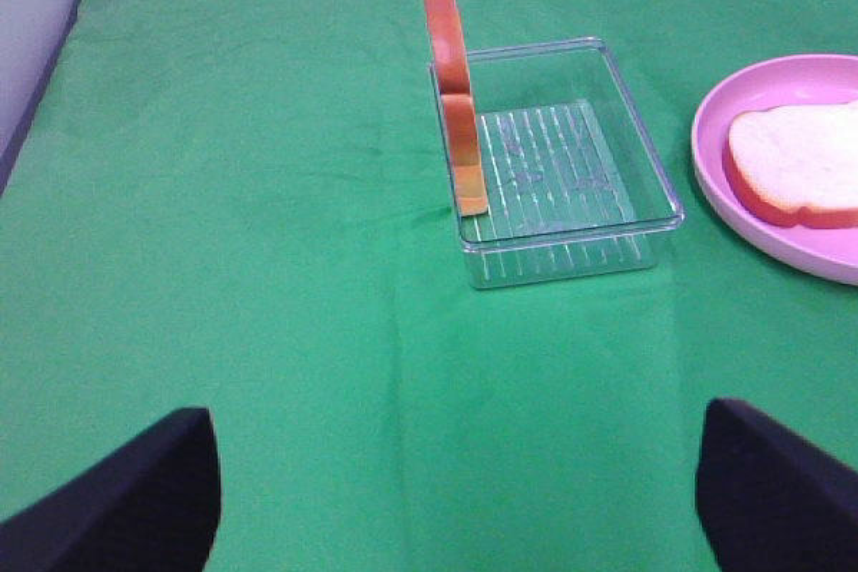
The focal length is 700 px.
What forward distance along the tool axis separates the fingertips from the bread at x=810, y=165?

0.352 m ahead.

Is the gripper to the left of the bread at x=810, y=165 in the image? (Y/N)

Y.

